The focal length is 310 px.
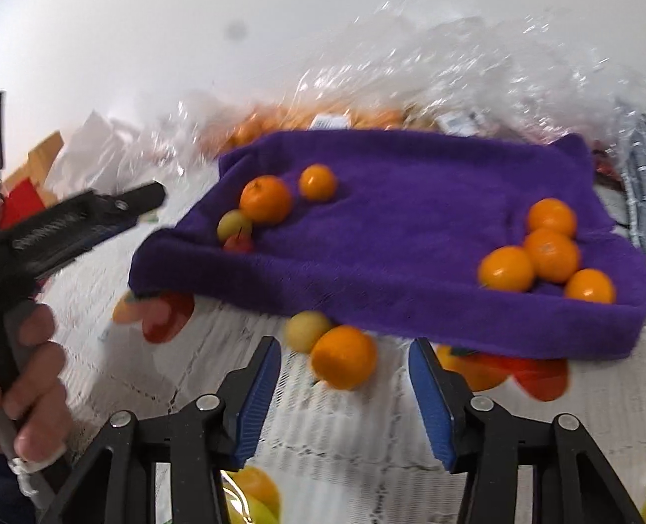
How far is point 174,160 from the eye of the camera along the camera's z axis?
0.366 m

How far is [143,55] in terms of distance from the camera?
42.7 cm

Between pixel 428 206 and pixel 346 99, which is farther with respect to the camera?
pixel 346 99

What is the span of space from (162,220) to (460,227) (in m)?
0.299

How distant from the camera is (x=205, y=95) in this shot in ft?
1.206

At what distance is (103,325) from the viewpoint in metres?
0.208

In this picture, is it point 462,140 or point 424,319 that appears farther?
point 462,140

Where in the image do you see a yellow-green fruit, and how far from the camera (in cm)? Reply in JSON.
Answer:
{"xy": [234, 225], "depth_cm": 22.9}

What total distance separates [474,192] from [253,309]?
211mm

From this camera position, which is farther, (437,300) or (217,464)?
(437,300)

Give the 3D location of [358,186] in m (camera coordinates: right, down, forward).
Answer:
(0.032, -0.071, 0.279)

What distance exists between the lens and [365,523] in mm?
97

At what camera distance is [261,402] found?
0.291 ft

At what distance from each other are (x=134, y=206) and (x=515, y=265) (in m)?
0.228

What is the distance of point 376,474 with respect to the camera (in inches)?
4.49

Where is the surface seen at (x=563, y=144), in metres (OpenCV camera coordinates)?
(0.252, -0.128, 0.233)

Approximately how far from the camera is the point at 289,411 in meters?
0.145

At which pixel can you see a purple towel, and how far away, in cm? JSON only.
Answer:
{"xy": [413, 207], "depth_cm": 24.4}

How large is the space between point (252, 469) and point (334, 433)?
0.046 metres
